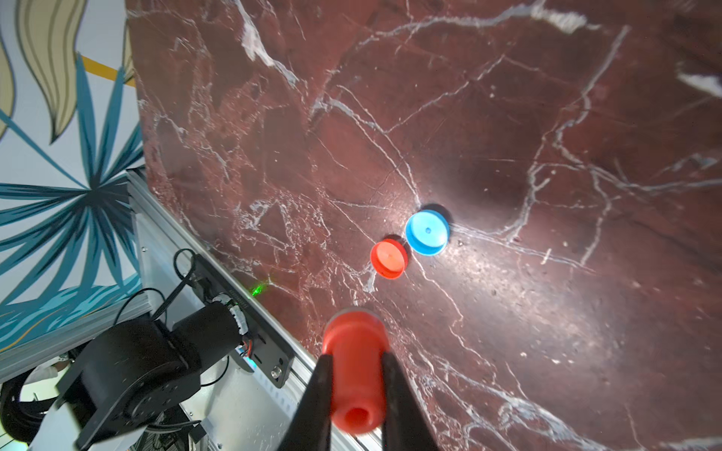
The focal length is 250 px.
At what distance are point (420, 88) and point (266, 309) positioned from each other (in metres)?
0.276

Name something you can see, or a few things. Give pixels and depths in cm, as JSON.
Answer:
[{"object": "red cap", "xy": [389, 259], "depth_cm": 18.3}, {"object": "blue cap", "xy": [426, 232], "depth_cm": 16.2}, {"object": "red stamp", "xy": [354, 371], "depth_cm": 7.8}]

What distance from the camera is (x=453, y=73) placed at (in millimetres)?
132

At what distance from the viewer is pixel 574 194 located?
11.9 centimetres

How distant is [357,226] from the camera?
194 mm

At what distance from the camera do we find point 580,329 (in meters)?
0.133

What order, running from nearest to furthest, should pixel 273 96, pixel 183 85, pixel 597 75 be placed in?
1. pixel 597 75
2. pixel 273 96
3. pixel 183 85

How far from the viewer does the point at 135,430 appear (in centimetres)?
23.1

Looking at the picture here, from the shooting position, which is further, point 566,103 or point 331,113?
point 331,113

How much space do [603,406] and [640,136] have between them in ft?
0.431

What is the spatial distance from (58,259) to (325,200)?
52.4 cm

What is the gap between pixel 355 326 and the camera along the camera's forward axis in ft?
0.302

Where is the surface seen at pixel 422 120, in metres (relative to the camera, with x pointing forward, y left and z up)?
(0.147, -0.039, 0.055)

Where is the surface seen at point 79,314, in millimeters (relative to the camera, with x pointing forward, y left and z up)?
(491, 537, -168)

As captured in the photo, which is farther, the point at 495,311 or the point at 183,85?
the point at 183,85

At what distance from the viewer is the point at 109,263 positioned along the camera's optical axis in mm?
492

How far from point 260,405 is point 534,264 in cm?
42.3

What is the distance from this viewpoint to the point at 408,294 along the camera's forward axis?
186 millimetres
